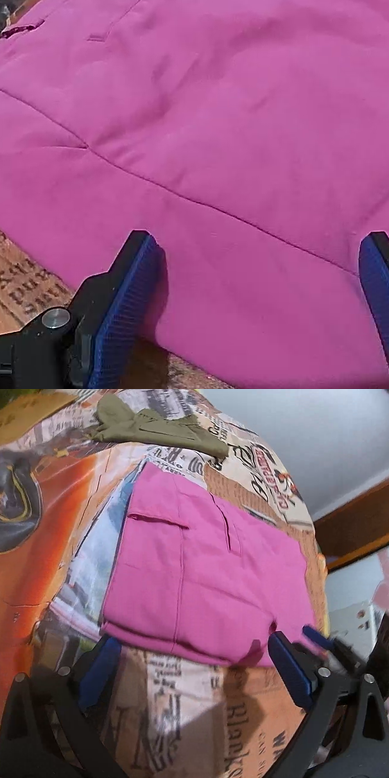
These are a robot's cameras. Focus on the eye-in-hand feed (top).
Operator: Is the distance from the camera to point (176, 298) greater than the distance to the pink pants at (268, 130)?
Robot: No
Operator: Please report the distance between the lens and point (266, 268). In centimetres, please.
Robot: 11.7
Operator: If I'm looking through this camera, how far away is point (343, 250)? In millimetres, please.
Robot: 117
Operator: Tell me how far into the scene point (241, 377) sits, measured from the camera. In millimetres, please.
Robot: 100
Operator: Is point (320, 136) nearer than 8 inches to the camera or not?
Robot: Yes
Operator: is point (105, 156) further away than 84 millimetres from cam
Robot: Yes
